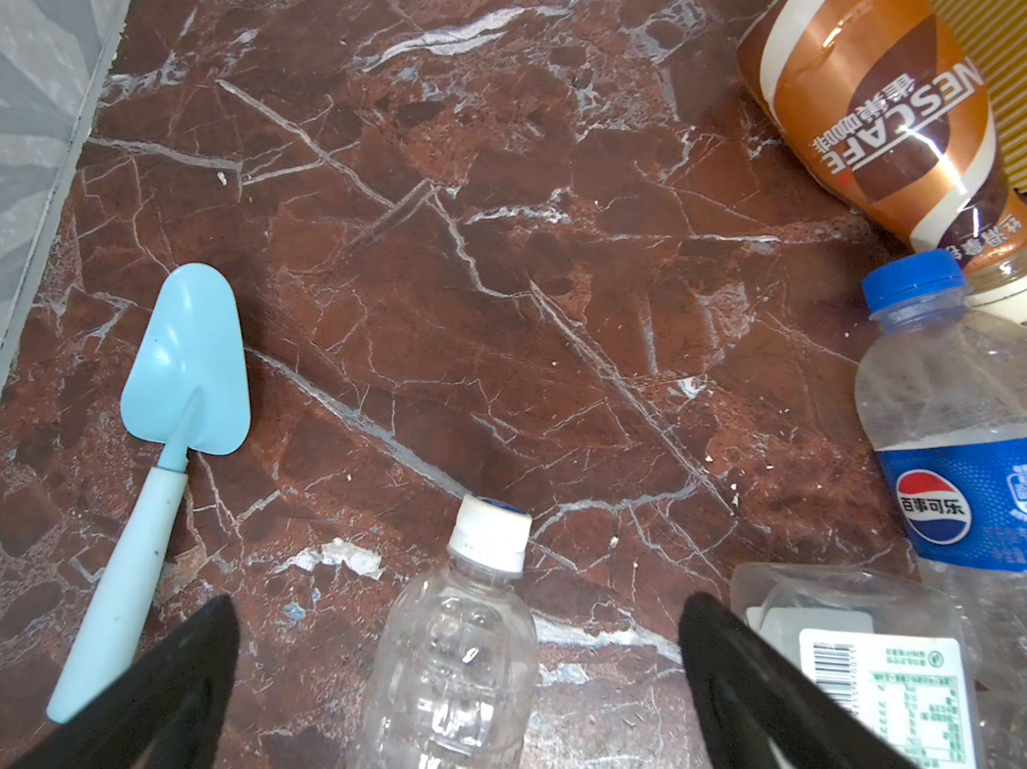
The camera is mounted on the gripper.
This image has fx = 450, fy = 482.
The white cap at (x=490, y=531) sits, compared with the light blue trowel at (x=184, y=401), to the right in the photo.
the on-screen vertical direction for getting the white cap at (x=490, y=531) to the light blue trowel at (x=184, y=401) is up
